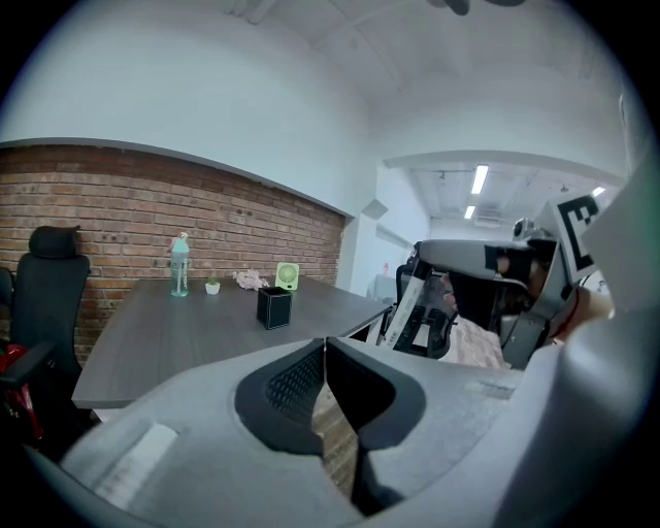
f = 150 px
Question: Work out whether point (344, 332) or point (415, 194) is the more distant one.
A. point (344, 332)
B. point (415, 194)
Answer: B

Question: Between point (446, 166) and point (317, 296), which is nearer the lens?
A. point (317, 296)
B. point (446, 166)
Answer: A

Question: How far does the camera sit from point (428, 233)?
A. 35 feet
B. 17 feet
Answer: B

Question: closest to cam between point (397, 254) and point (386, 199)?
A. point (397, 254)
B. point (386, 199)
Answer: B

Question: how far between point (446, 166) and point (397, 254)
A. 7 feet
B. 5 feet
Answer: A

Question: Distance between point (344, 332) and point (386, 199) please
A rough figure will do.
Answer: 5 feet

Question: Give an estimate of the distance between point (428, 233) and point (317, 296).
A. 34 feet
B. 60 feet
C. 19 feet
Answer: C

